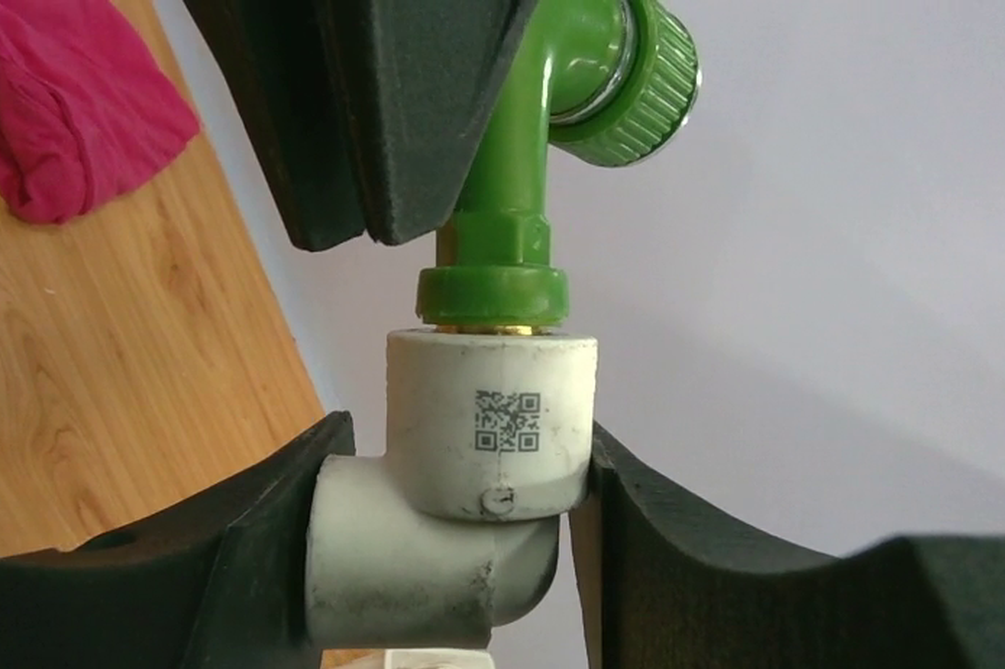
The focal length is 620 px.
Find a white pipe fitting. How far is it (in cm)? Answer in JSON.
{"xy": [435, 520], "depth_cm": 10.4}
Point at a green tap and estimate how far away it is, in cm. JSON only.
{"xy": [601, 87], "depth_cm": 12.8}
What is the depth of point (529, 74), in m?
0.106
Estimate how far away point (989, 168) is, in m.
0.618
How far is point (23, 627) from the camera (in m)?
0.047
